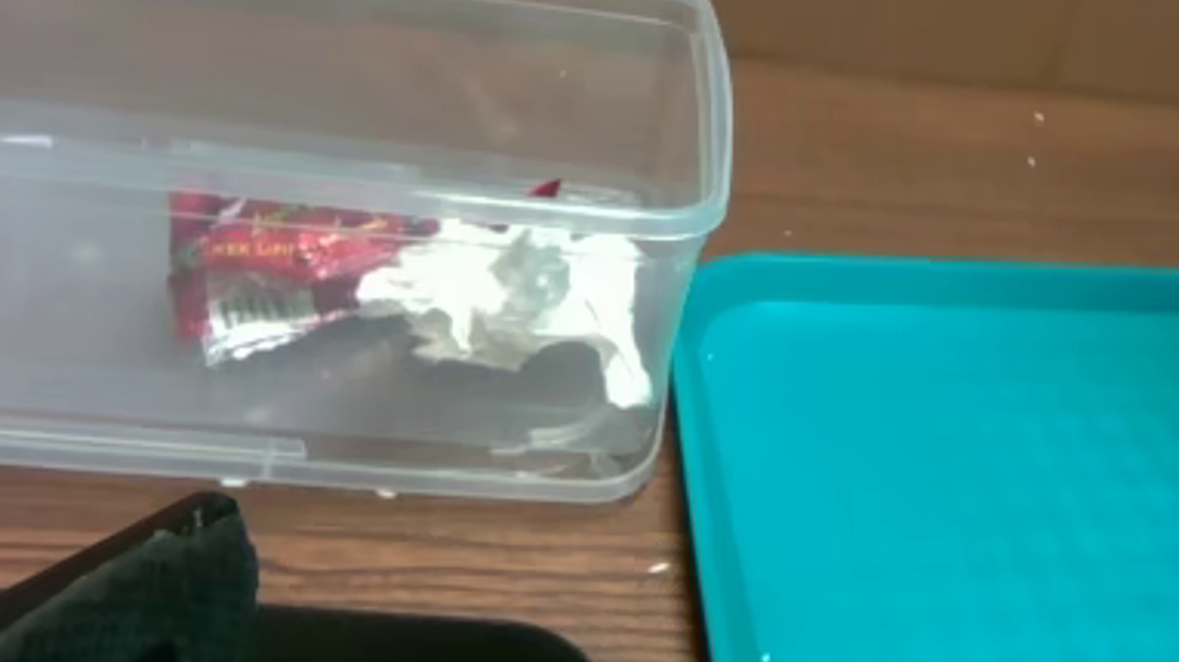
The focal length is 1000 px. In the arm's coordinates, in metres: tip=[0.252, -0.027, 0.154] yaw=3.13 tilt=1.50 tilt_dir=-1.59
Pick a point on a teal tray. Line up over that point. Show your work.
Teal tray: pixel (983, 435)
Spot straight below the gripper: below the picture
Offset right in the picture ≈ 0.120 m
Offset up in the picture ≈ 0.204 m
Picture right, in the arm's axes = (cos(yaw), sin(yaw)) = (cos(3.13), sin(3.13)) = (-1.000, 0.012)
Picture up, in the arm's axes = (-sin(yaw), cos(yaw)) = (-0.012, -1.000)
Move = offset right × picture right + offset up × picture up = 0.120 × (-1.000, 0.012) + 0.204 × (-0.012, -1.000) = (-0.122, -0.203) m
Goal = tip + move = (0.252, -0.027) + (-0.122, -0.203) = (0.130, -0.230) m
Distance to move = √((-0.122)² + (-0.203)²) = 0.237 m
Lined up before moving (within 0.02 m)? 0.237 ≥ 0.02, so no
